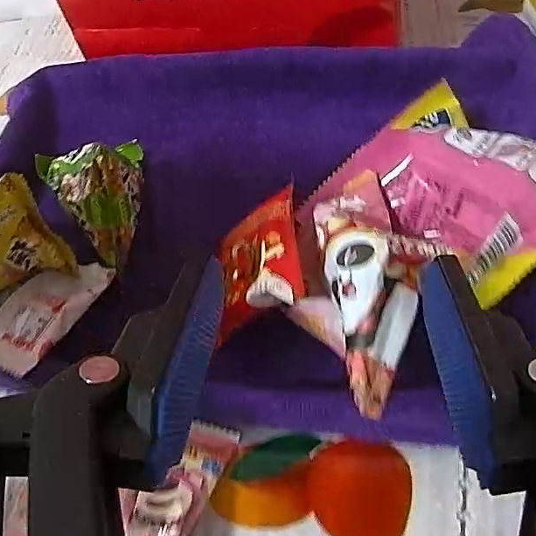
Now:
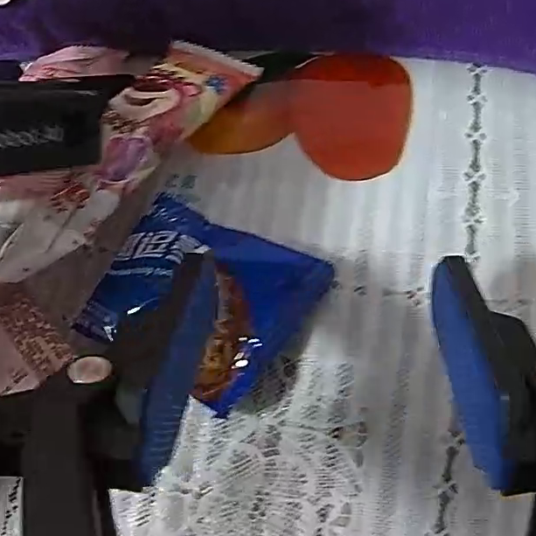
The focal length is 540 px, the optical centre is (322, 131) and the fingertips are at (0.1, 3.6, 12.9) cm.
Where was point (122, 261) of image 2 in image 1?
out of view
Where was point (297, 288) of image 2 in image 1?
out of view
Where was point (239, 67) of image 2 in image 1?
[243, 443]
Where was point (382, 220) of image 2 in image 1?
out of view
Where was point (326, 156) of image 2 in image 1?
[342, 531]
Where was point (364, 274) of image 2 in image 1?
out of view
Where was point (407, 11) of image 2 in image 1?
[408, 424]
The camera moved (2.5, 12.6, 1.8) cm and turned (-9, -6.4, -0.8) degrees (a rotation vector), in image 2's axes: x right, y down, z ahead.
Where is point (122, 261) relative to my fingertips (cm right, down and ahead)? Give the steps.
In image 1: out of view, so can't triangulate
Depth: about 15.2 cm
Right of the camera: about -6.1 cm
Down from the camera: about 3.9 cm
Offset = (right, down, depth) - fingertips = (-6.1, 3.9, 15.2) - (0.1, 3.6, 12.9) = (-6.2, 0.3, 2.3) cm
Would closing now pinch that exact spot? no
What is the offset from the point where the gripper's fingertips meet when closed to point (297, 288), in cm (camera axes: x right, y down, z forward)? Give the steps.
In image 1: out of view, so can't triangulate
Depth: about 14.4 cm
Right of the camera = (x - centre x) * depth / focal length = (297 - 322) * 14.4 / 540 = -0.7 cm
Down from the camera = (y - centre y) * depth / focal length = (288 - 131) * 14.4 / 540 = 4.2 cm
Offset = (right, down, depth) - fingertips = (-0.7, 4.2, 14.4) - (0.1, 3.6, 12.9) = (-0.8, 0.6, 1.5) cm
Would closing now pinch that exact spot? maybe
